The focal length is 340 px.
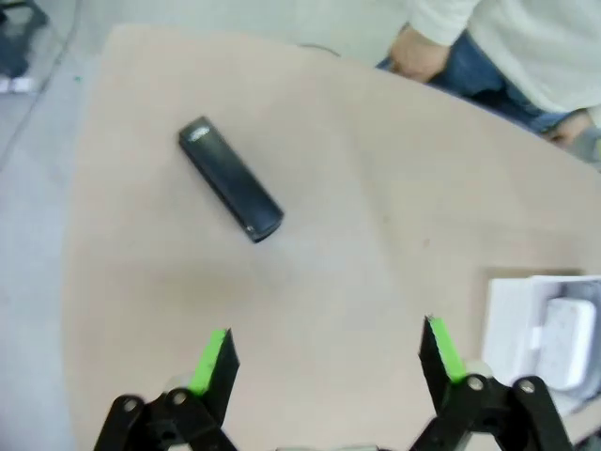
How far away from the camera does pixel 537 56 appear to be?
0.349 meters

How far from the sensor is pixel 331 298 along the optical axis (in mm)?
336

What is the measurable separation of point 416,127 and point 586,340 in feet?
1.305

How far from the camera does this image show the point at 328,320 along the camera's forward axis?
33.5cm

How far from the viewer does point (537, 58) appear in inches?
13.83

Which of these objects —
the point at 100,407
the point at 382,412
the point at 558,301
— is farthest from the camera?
the point at 558,301

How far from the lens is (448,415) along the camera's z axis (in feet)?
0.263

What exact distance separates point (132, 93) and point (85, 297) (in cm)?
20.1

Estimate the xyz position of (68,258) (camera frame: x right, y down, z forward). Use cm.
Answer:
(-22.6, 1.5, 26.6)

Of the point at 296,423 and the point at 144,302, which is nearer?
the point at 144,302

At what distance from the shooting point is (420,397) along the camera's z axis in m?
0.370

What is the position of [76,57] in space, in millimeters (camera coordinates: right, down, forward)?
(-853, -684, 914)

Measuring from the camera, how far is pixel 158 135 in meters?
0.288

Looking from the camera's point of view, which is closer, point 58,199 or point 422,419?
point 422,419

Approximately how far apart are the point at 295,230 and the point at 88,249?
200 mm

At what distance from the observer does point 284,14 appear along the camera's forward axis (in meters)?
1.129

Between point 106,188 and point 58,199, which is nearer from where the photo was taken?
point 106,188

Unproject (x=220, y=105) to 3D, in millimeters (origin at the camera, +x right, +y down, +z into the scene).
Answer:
(-84, -133, 303)

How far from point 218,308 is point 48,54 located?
132.8 centimetres

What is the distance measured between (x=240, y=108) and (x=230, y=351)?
0.823 feet

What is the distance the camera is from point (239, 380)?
1.023ft

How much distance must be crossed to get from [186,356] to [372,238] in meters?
0.221

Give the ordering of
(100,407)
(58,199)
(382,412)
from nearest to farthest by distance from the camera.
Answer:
(100,407), (382,412), (58,199)
